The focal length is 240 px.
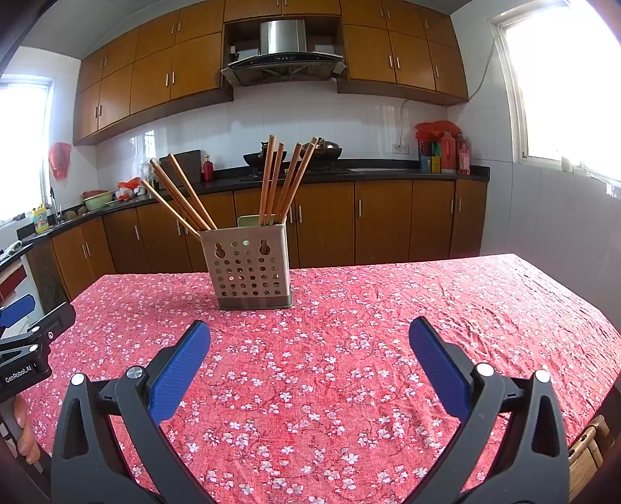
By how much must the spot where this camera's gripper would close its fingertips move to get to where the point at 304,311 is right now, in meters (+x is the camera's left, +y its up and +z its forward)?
(0.010, -0.058, 0.247)

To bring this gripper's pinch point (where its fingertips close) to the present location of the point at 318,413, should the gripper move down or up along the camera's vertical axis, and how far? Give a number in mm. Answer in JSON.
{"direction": "down", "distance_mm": 125}

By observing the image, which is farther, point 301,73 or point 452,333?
point 301,73

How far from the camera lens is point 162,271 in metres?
1.524

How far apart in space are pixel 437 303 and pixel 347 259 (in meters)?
1.261

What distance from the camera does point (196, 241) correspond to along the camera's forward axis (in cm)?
147.3

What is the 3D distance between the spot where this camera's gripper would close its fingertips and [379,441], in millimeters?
155

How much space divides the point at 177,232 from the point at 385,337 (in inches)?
60.09

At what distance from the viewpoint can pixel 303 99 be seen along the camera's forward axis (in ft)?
5.617

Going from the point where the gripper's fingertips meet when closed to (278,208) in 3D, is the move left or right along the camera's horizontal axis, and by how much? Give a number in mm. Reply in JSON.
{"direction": "left", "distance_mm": 44}

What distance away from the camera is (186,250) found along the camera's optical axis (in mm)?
1487

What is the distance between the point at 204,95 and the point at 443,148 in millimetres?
1918

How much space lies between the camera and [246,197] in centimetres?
141.3

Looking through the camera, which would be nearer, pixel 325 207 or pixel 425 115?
pixel 325 207

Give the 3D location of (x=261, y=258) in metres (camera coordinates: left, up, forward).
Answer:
(0.072, -0.010, 0.353)

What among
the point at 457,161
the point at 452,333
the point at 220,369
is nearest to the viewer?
the point at 220,369

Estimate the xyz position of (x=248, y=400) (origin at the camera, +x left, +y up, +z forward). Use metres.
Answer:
(0.066, -0.160, 0.216)

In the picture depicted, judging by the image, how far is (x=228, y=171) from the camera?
1.843 metres

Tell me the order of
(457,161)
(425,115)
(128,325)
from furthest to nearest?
(425,115) > (457,161) > (128,325)

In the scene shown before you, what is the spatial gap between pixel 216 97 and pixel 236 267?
5.871ft

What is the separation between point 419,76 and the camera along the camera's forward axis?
136.0 cm

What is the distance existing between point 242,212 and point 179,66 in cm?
129.2

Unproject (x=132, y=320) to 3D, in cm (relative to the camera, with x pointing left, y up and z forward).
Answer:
(32.4, -12.6, 33.7)

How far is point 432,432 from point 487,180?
200.4 centimetres

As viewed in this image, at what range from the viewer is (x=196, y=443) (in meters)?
0.155

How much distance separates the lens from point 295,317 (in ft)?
1.182

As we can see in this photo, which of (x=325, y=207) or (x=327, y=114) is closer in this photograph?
(x=325, y=207)
